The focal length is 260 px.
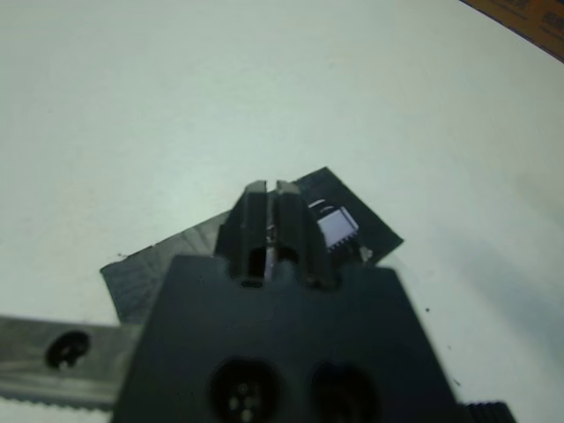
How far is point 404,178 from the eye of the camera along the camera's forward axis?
0.515 feet

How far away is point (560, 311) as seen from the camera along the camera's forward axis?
126 mm

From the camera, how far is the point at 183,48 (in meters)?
0.185

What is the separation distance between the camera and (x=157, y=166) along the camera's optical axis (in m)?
0.135

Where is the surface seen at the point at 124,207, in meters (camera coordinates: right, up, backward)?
(-0.067, 0.003, -0.120)

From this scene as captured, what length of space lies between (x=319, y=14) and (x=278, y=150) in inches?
7.38

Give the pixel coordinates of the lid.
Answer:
[345, 230]

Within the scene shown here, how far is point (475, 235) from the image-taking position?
0.462 feet

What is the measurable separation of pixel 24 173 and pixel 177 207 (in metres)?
0.074

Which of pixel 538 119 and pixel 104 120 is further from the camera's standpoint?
pixel 538 119

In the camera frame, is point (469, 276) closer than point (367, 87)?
Yes

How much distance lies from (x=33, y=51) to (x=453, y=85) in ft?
1.065

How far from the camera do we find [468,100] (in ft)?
0.711

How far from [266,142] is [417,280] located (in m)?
0.108

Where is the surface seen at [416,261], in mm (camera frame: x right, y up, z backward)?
(72, -23, -126)

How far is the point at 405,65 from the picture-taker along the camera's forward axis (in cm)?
22.9

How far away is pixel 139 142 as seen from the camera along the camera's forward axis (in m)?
0.140
